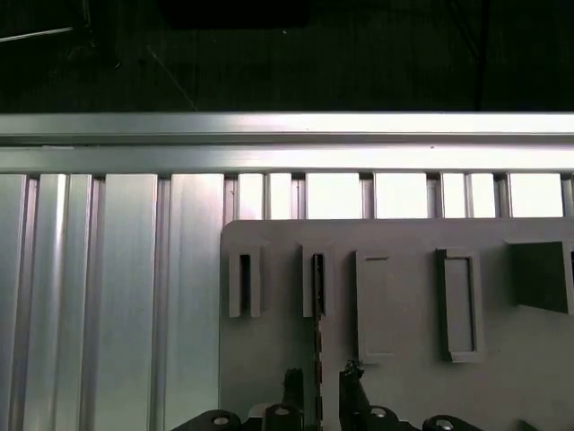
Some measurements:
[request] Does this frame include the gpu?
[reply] No
[request] How far away does the slatted aluminium table seen at (108,297) sit from the point where this was shot? No need to be exact.
[reply] 20 cm
